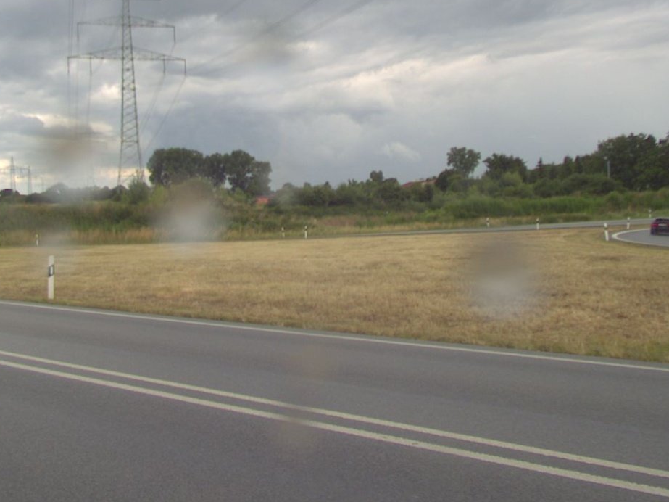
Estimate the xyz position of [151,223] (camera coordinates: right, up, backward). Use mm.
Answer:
(-20009, 2960, -76921)

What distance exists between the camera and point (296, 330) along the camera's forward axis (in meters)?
11.3

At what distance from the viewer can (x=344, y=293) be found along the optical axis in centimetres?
1659

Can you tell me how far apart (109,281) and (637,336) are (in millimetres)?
16022

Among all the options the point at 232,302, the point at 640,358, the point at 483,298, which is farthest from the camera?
the point at 232,302

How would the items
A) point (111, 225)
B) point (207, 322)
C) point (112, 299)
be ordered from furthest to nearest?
point (111, 225)
point (112, 299)
point (207, 322)

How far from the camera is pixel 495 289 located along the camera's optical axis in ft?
55.2

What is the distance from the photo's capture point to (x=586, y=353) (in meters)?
9.25

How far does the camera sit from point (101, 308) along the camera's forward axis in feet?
47.9

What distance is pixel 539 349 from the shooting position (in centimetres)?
952

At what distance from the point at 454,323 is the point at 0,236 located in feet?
240

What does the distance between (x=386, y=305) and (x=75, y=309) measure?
637 centimetres

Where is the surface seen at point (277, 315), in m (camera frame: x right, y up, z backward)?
(-1.12, -1.20, -13.76)

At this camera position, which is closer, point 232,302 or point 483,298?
point 483,298

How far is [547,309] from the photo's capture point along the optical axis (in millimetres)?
13645

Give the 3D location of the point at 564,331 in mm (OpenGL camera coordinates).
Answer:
(3435, -1184, -11569)

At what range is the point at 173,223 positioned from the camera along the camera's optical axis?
254 ft

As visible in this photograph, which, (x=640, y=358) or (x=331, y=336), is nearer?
(x=640, y=358)

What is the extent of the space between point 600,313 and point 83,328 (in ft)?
28.1

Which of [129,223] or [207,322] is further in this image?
[129,223]

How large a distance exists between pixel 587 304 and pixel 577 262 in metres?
13.5

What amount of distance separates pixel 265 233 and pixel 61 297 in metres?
60.2

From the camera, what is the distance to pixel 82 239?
72546 millimetres
